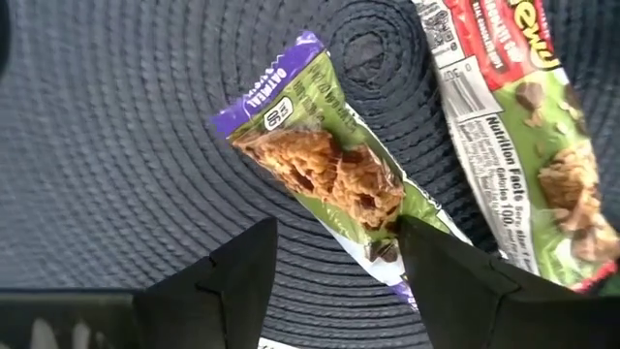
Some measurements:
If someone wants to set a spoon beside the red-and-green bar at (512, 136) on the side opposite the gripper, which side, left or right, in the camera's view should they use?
right
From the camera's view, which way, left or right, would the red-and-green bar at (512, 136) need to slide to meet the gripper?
left
